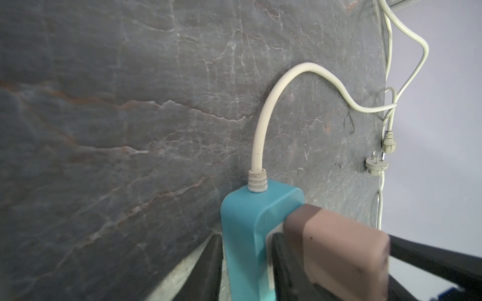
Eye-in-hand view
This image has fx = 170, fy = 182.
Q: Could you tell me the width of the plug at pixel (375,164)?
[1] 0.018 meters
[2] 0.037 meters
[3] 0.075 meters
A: 2
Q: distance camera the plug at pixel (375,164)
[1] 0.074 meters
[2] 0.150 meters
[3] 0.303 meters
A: 3
